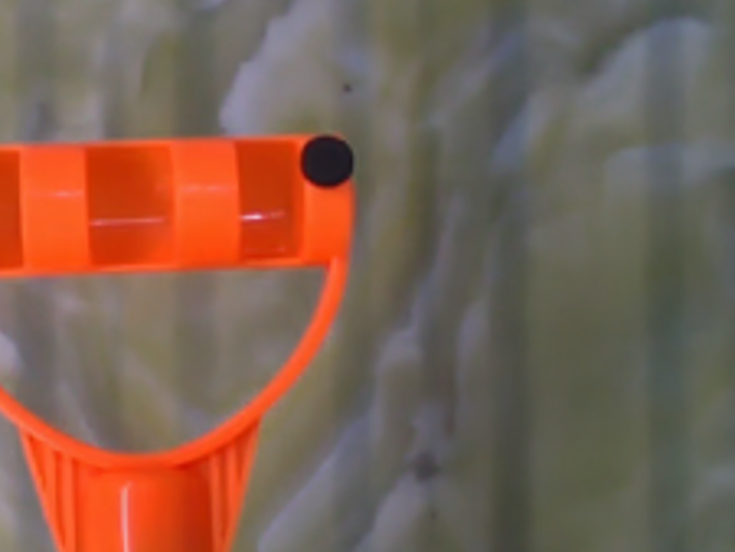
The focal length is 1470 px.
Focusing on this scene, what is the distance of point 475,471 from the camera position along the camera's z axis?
14.76 inches

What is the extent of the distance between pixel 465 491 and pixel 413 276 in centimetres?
5.6

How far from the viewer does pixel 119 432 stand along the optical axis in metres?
0.358

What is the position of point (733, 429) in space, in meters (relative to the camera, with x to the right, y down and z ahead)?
(0.092, 0.039, 0.388)

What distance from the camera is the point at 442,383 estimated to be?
0.375m

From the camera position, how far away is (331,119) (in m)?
0.375

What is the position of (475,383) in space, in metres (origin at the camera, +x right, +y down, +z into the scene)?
(0.027, 0.027, 0.377)

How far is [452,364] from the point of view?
376 millimetres

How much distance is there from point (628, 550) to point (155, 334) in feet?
0.430

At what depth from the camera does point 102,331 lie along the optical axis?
359 millimetres

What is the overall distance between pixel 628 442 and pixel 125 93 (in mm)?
154

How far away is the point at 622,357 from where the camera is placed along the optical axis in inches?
15.13

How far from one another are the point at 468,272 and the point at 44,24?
0.123m

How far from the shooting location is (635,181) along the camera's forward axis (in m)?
0.388

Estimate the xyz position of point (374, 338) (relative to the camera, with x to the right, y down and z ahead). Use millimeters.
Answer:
(2, 16, 372)

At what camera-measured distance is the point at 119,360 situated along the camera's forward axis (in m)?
0.360

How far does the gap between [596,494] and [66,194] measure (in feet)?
0.811
